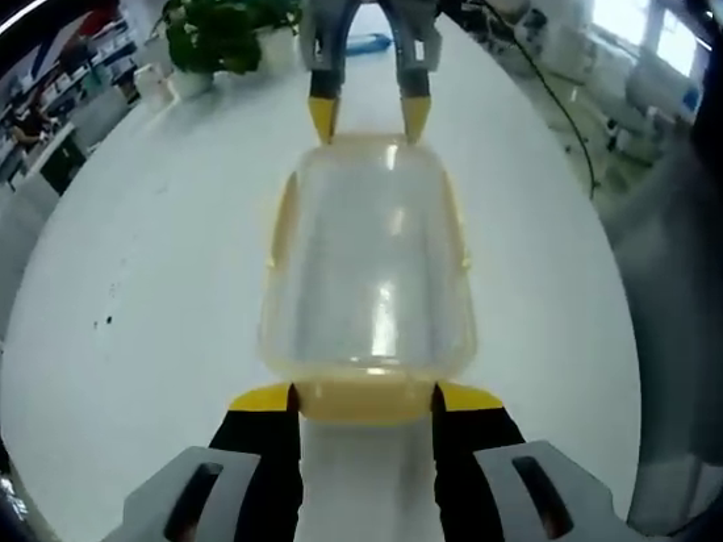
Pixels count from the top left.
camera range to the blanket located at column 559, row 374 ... not visible
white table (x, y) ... column 132, row 280
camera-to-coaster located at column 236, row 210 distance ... no coaster in view
